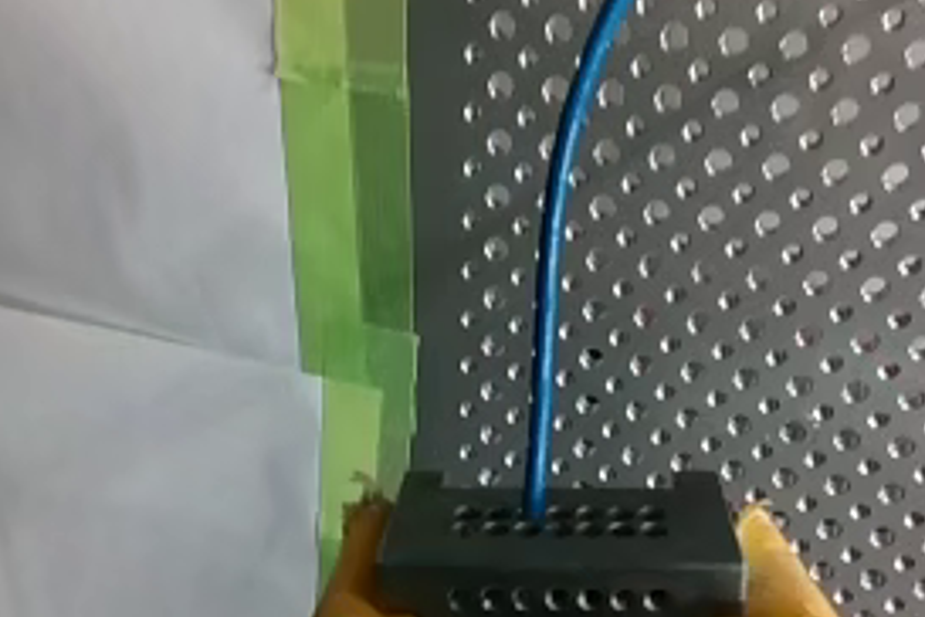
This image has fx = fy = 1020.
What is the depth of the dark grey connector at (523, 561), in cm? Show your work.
Real span ~ 4.1 cm
Edge pixels: (381, 561), (740, 561)
Span in the image = 740 - 381 = 359 px
Depth = focal length * real span / span in the image = 1020 * 4.1 / 359 = 11.6 cm
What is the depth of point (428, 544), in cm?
11.9
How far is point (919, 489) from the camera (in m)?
0.391
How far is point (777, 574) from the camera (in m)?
0.120
